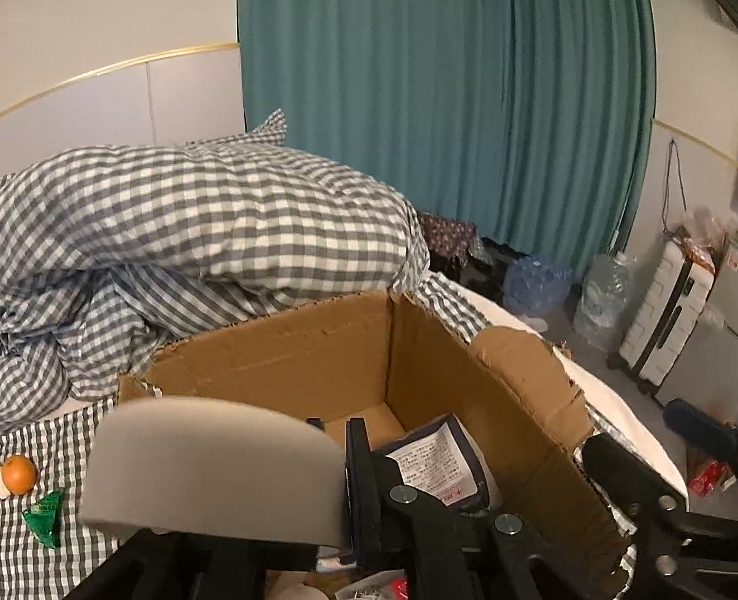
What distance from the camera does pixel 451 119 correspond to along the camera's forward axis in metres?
1.70

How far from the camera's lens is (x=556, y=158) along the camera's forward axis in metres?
1.73

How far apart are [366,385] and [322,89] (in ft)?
4.41

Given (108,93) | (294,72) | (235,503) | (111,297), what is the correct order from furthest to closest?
(294,72) → (108,93) → (111,297) → (235,503)

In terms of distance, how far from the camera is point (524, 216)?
6.821ft

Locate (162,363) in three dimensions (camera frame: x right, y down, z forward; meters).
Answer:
(-0.164, 0.047, 0.235)

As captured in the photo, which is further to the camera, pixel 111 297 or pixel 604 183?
pixel 604 183

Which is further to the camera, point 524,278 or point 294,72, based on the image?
point 524,278

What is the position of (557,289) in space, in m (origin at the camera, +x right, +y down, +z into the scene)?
(0.995, -0.078, 1.625)

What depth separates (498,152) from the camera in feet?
6.47

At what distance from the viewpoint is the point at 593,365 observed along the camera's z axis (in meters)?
1.36

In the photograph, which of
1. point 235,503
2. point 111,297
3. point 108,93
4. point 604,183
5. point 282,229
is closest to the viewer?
point 235,503

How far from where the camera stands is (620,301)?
1.35 metres

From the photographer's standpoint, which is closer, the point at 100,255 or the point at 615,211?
the point at 100,255

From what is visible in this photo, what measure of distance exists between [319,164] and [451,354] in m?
0.27

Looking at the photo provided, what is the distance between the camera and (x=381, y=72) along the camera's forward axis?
136.3cm

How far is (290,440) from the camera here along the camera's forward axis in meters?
0.07

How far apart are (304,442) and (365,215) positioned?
0.28m

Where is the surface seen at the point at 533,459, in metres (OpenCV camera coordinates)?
(0.109, 0.098, 0.187)

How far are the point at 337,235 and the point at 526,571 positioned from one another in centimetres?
28.0

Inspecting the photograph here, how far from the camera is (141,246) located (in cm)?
25.2

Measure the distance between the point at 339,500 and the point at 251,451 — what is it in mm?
27

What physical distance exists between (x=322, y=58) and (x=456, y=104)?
831 millimetres
